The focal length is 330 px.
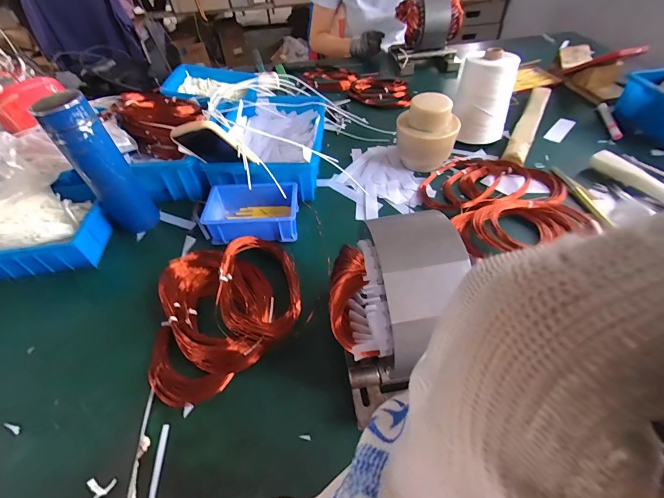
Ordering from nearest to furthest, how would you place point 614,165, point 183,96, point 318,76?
1. point 614,165
2. point 183,96
3. point 318,76

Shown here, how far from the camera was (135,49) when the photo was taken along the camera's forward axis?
84.15 inches

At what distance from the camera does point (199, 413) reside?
0.37m

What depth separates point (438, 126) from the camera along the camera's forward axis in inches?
22.82

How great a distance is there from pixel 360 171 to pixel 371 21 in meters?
0.88

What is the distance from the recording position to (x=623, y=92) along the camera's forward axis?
76.5 cm

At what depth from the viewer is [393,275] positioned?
0.26m

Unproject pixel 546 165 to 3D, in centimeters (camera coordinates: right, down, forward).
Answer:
(42.5, -16.6, 64.6)

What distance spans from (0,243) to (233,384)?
1.308 feet

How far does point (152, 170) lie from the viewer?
1.771 feet

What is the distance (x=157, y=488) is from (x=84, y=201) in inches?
18.55

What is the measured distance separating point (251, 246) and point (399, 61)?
829 mm

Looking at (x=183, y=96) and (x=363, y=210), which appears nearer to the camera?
(x=363, y=210)

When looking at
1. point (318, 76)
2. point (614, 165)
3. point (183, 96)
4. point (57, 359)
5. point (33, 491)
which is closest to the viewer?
point (33, 491)

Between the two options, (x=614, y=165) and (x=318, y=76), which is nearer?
(x=614, y=165)

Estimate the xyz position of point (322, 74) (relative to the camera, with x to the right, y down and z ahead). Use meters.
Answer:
(-0.028, -0.530, 0.971)

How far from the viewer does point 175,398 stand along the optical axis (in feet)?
1.22

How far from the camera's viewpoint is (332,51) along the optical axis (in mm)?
1293

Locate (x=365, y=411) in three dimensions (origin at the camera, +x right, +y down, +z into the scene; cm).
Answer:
(3.5, 16.7, 34.6)

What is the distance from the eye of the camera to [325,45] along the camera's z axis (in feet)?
4.19

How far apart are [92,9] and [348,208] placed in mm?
2410

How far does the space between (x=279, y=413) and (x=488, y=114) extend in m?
0.65

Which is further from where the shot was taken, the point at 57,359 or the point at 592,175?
the point at 592,175
